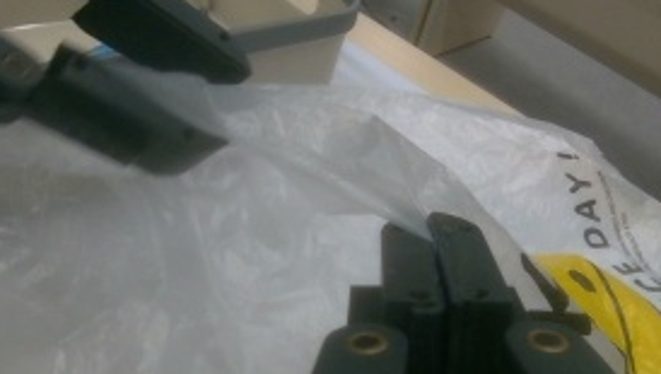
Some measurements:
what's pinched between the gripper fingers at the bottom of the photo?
the edge of the thin plastic bag is between them.

Let me check the distance from the spot at pixel (650, 10) to the spot at pixel (423, 3). Measure in centimeters. Round it.
69

The spot at pixel (341, 59) vs the spot at pixel (650, 334), which is nearer the lens?
spot at pixel (650, 334)

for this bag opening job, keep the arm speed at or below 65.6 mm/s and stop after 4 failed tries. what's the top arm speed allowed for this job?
the arm can go up to 65.6 mm/s.

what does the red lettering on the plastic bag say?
the lettering is actually black, not red, and the part you can read clearly says "day!".

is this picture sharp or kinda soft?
soft and a bit blurry

what is distance between the spot at pixel (341, 59) and the bag at (114, 295)
Measure in centimeters. Round it.
29

